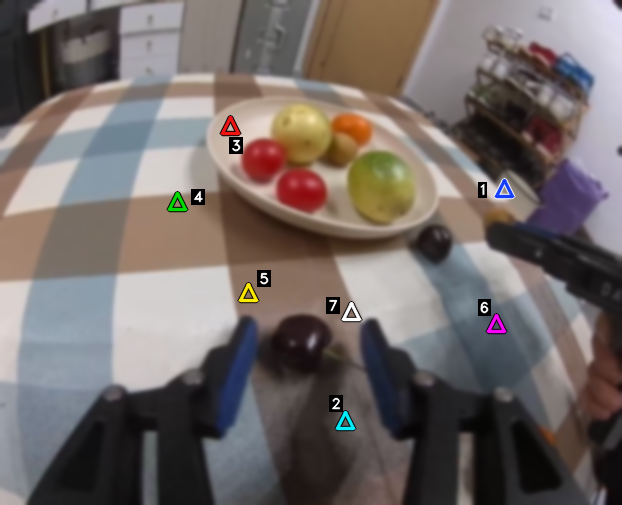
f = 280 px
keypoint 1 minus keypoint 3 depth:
77 cm.
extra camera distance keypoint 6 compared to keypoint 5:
3 cm.
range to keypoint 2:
11 cm.
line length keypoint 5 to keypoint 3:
16 cm.
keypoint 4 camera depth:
17 cm.
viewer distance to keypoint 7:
15 cm.
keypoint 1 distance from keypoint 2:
127 cm.
